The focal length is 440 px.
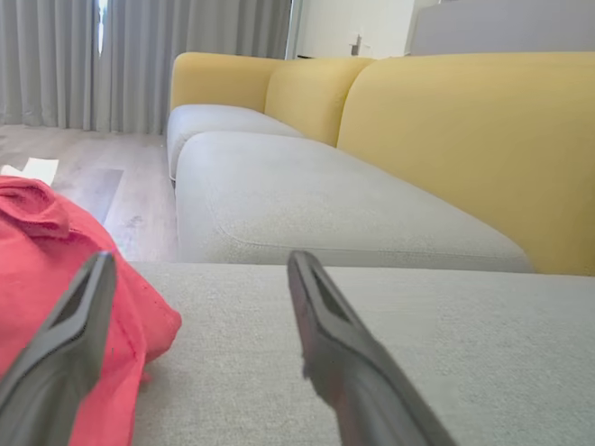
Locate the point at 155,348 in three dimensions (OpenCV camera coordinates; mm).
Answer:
(-85, 76, 255)

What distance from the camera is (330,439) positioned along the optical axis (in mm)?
255

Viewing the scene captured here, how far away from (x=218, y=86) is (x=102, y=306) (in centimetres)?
284.8

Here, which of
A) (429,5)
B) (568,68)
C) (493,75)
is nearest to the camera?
(568,68)

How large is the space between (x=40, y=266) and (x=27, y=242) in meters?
0.020

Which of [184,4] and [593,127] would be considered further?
[184,4]

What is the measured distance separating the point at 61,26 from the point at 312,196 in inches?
127.27

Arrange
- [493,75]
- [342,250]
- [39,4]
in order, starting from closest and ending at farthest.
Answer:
[342,250] < [493,75] < [39,4]

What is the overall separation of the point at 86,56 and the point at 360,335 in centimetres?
376.3

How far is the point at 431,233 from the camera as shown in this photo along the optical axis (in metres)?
0.785

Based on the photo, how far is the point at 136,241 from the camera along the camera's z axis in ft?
4.561

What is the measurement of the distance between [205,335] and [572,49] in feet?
4.223

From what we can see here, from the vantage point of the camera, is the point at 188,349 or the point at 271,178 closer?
the point at 188,349

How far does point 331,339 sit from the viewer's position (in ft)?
0.264

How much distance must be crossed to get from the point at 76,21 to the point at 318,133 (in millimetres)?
2435

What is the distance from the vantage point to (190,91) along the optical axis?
2.732 m

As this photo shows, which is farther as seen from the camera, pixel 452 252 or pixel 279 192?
pixel 279 192

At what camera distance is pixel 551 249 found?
33.52 inches

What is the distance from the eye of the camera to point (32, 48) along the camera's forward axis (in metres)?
3.056

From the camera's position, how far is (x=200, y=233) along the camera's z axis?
2.510 feet

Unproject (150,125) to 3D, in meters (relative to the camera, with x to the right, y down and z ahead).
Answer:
(-1.208, -0.813, 3.501)

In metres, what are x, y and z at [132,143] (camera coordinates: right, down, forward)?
(-1.181, -0.579, 3.024)

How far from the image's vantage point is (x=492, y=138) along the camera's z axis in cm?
100.9
